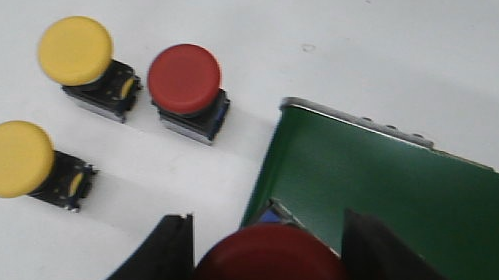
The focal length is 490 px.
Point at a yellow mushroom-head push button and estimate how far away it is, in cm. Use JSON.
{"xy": [76, 45], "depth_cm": 25.5}
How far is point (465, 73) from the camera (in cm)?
33.8
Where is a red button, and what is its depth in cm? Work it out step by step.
Location: (184, 73)
Edges: (148, 79), (220, 79)
Apparent size = 220 - 148 = 72 px
Real size: about 3.7 cm
Distance from the camera = focal length * real size / apparent size = 490 * 3.7 / 72 = 25.2 cm
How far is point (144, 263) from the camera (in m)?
0.094
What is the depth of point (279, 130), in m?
0.256
